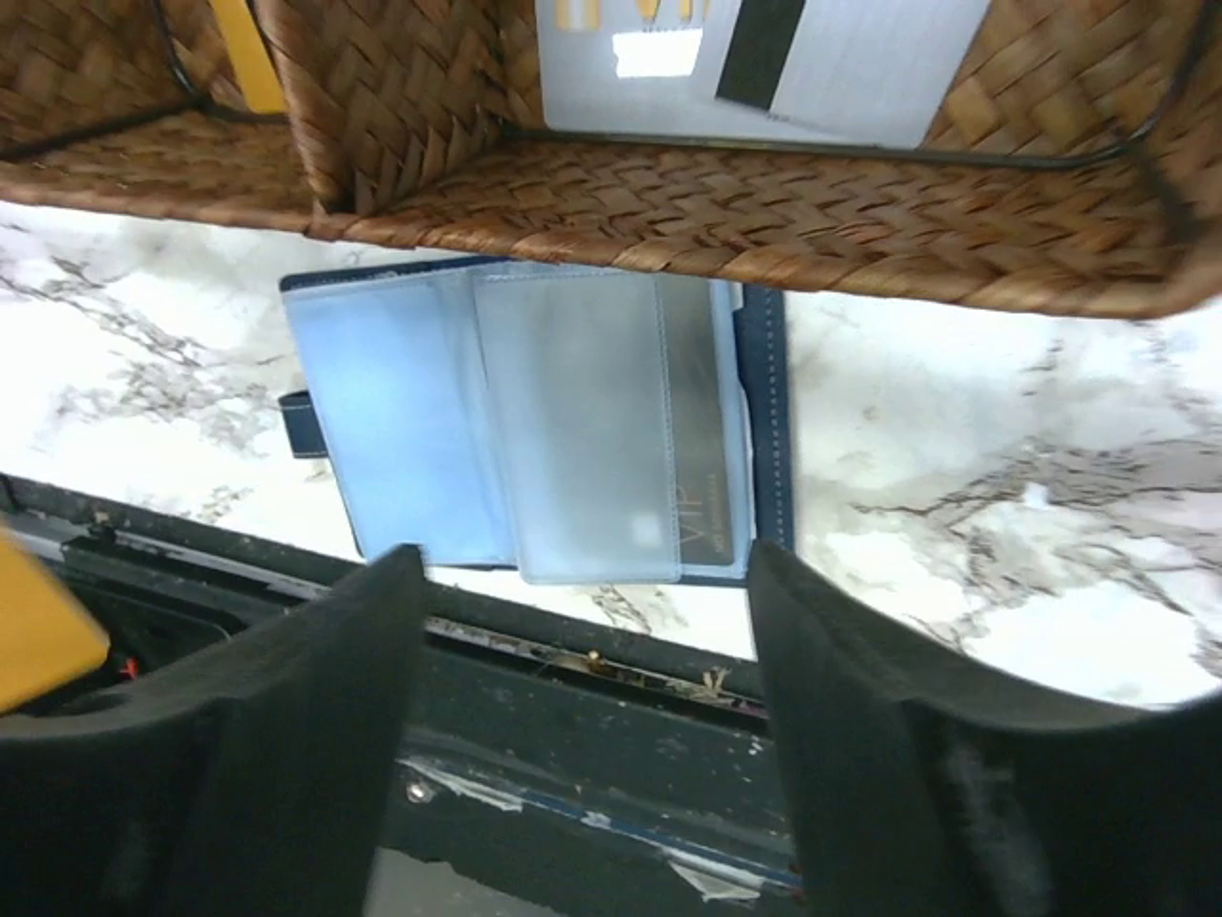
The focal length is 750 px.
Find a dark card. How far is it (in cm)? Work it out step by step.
Location: (697, 430)
Endpoints: (673, 421), (721, 418)
Size in pixels = sqrt((721 - 673)^2 + (421 - 418)^2) = 48 px
Physical size: about 1.3 cm
Depth = focal length * physical size / size in pixels = 750 * 1.3 / 48 = 20.3 cm
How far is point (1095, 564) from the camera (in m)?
0.191
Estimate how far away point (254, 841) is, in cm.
7.8
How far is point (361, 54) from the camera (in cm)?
14.2
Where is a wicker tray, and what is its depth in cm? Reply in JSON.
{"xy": [1058, 191], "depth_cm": 14.1}
